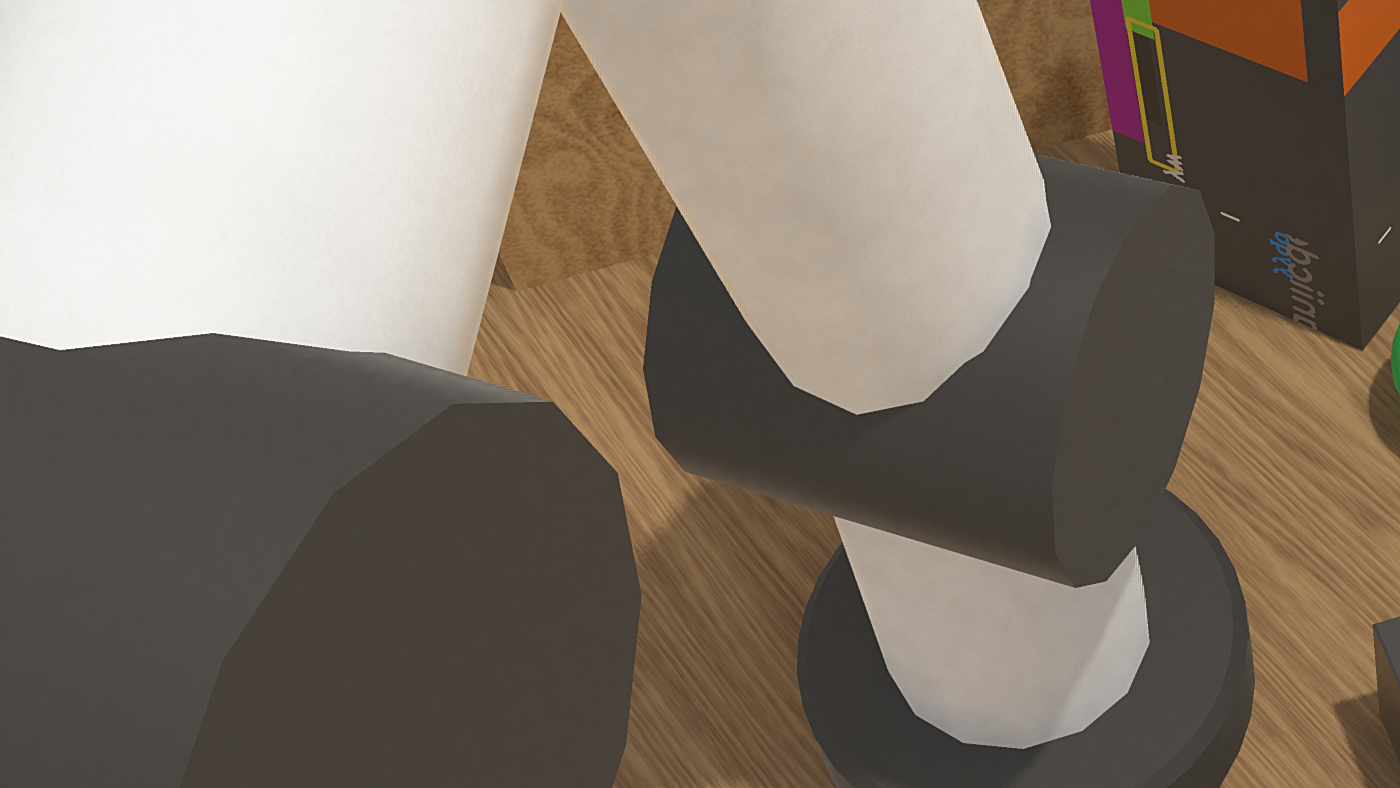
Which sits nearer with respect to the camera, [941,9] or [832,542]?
[941,9]

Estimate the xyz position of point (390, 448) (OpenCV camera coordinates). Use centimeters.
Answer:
(-3.6, 0.6, 31.2)

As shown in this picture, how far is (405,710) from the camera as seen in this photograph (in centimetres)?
32.8

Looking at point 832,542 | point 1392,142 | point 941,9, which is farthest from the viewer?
point 832,542

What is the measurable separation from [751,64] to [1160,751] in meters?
0.327

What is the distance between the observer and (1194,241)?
682mm

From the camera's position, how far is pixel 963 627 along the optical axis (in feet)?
2.418

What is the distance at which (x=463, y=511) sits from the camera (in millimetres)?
329

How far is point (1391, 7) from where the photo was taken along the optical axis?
78.7cm

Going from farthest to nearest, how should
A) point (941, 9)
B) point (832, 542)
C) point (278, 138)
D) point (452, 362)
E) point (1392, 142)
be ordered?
point (832, 542), point (1392, 142), point (941, 9), point (452, 362), point (278, 138)

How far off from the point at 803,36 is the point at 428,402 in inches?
8.65

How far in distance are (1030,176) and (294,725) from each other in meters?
0.349

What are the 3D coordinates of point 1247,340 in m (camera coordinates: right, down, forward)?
(0.184, -0.018, 0.898)

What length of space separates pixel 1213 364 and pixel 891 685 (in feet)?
0.569

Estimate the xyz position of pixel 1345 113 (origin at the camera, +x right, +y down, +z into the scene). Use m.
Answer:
(0.192, -0.083, 0.793)

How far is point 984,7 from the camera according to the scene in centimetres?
91.3

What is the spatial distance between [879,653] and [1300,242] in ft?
0.635

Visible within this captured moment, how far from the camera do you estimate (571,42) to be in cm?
89.8

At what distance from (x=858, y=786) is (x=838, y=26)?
1.089 feet

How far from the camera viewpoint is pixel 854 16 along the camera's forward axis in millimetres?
525

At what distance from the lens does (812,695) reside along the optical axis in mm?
815

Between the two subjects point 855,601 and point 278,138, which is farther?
point 855,601
